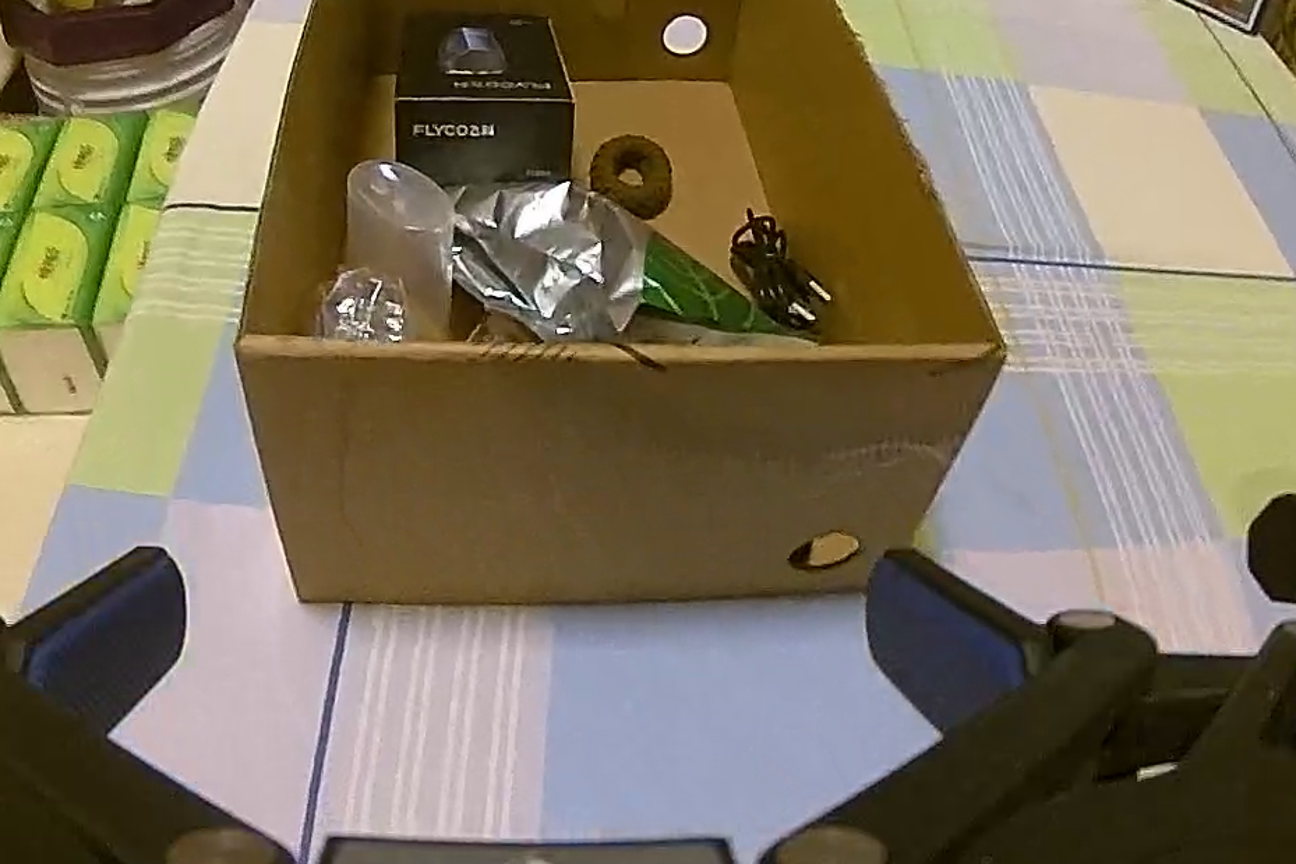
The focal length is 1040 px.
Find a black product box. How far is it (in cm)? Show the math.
Pixel: (481, 97)
Endpoints: (395, 100), (572, 100)
Apparent span = 572 - 395 = 177 px
True span: about 7.8 cm
Distance = focal length * true span / apparent span = 1040 * 7.8 / 177 = 45.8 cm
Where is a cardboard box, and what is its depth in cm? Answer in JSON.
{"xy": [427, 475], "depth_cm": 29.6}
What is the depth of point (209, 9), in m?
1.177
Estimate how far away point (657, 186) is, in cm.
50.4
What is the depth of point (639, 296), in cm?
34.6
